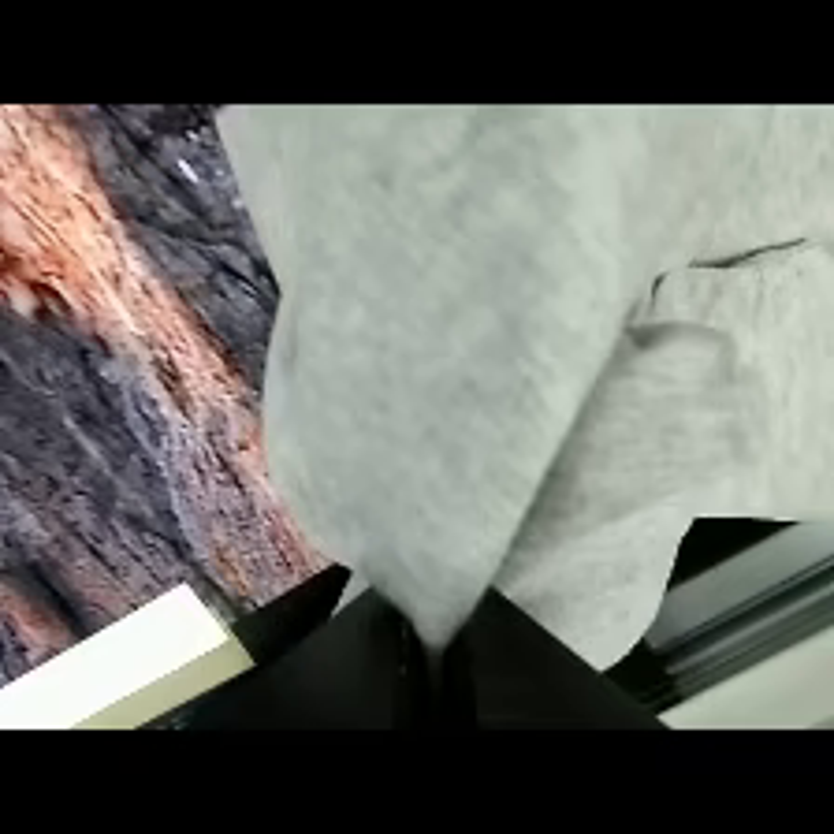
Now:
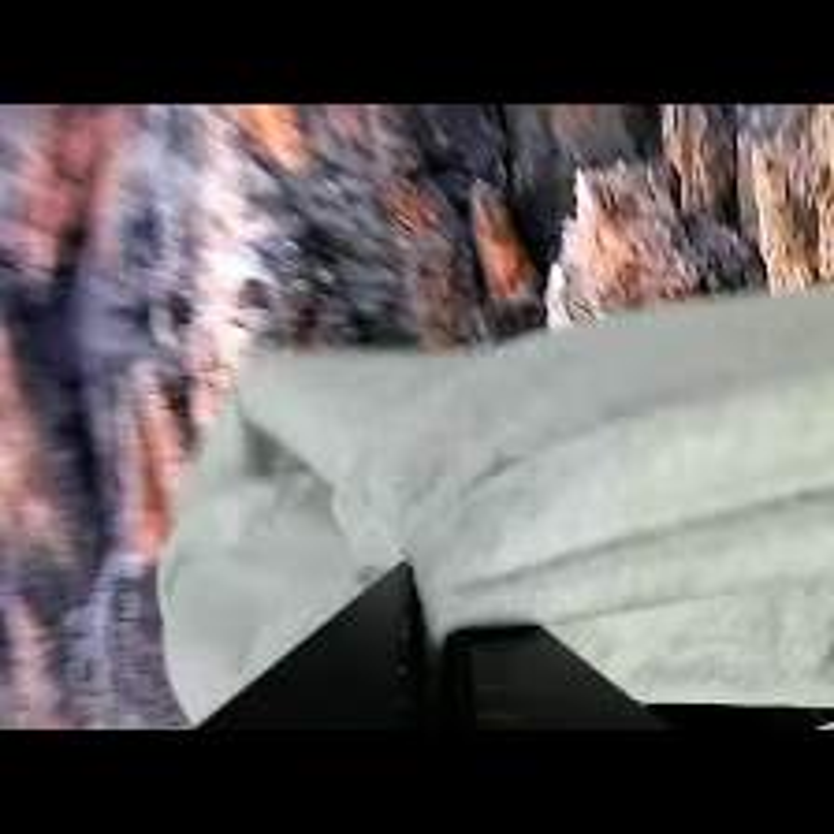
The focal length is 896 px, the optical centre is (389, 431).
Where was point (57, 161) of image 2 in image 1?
out of view
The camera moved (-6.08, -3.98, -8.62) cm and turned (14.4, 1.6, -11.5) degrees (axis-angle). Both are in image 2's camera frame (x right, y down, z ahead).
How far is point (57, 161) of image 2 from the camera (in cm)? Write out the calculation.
In image 1: out of view, so can't triangulate
Depth by eye ≈ 36.6 cm
